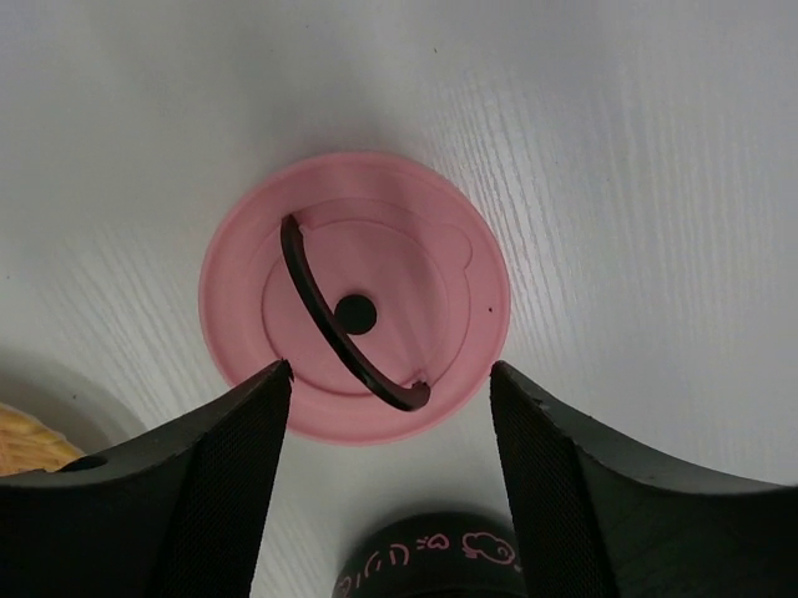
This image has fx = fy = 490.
Operator: How much space is there between your fingertips and the pink lid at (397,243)? Roughly is fine. Reply in plain English.
Robot: Straight-line range from the fingertips to the pink lid: 6 cm.
